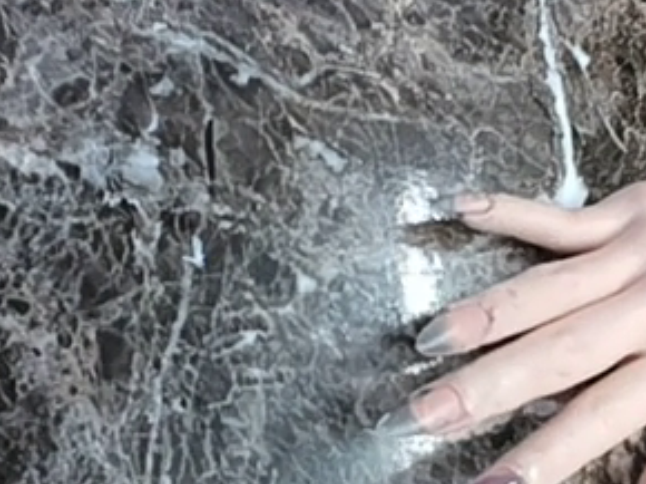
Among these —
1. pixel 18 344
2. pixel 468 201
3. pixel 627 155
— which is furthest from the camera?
pixel 627 155

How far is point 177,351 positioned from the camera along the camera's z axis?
0.604ft

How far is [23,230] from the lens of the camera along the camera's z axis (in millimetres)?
180

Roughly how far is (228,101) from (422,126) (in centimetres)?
5.8

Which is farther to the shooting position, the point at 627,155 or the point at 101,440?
the point at 627,155

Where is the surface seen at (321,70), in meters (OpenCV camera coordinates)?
(-0.001, -0.050, 0.219)

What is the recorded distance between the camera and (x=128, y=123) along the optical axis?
7.72 inches

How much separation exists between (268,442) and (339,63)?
0.110 meters

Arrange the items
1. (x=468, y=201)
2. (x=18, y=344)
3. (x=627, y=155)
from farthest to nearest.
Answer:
(x=627, y=155) > (x=468, y=201) > (x=18, y=344)

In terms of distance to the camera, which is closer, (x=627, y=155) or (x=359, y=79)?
(x=359, y=79)

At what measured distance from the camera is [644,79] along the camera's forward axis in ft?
0.865

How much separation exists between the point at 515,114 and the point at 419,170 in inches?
1.68

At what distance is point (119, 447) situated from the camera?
173mm

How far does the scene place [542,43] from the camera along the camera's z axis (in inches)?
9.86

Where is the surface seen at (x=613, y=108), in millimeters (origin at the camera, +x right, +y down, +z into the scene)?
(102, -47, 253)

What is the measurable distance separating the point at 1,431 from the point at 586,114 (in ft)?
0.672

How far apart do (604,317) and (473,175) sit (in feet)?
0.194

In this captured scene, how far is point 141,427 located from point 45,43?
0.104 metres

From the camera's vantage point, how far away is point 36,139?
0.613 feet

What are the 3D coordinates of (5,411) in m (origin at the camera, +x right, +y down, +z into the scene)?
(-0.075, 0.040, 0.167)

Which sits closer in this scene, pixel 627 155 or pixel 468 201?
pixel 468 201

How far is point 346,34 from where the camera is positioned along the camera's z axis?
226mm

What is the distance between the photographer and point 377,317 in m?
0.203
